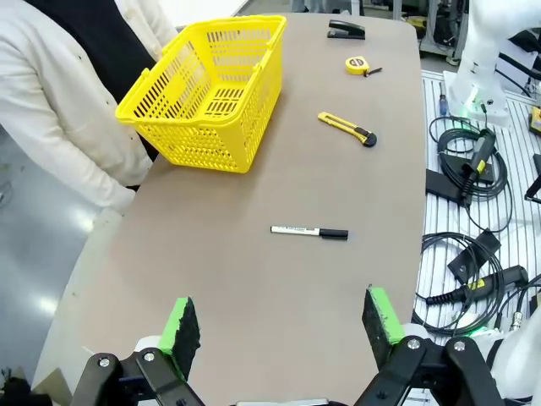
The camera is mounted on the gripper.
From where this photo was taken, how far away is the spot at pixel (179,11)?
roughly 1.221 metres
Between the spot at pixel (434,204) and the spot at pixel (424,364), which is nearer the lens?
the spot at pixel (424,364)
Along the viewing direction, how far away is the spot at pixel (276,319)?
roughly 0.469 metres
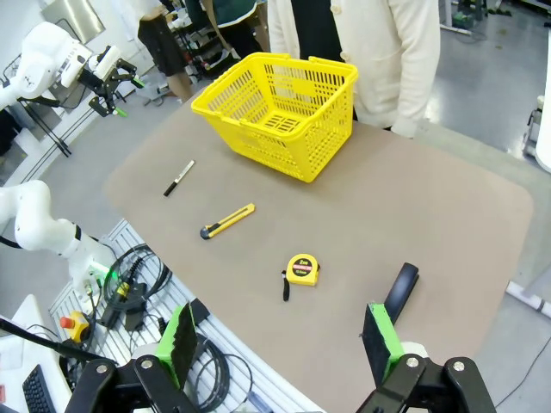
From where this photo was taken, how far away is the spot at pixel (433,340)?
roughly 0.451 metres
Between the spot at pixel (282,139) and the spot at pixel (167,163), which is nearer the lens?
the spot at pixel (282,139)
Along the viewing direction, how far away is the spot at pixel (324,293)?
roughly 0.565 metres
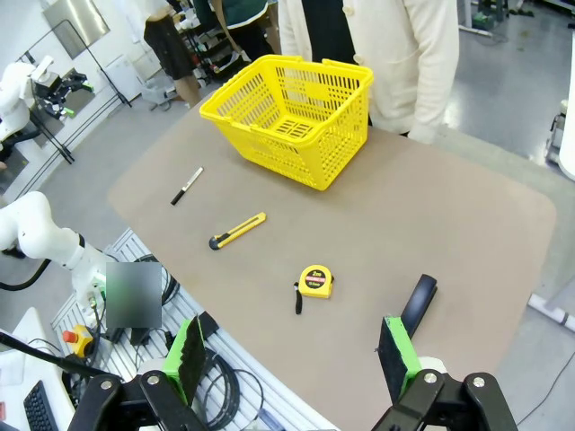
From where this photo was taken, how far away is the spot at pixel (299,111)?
roughly 0.869 metres
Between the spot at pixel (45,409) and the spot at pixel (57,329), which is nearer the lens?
the spot at pixel (45,409)
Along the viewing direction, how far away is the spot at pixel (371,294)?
roughly 0.558 metres
